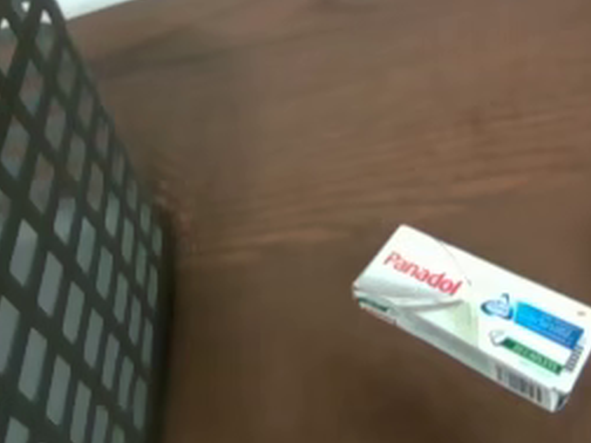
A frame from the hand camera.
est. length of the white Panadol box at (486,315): 4.8 inches
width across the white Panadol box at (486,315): 2.0 inches
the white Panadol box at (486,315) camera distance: 15.3 inches
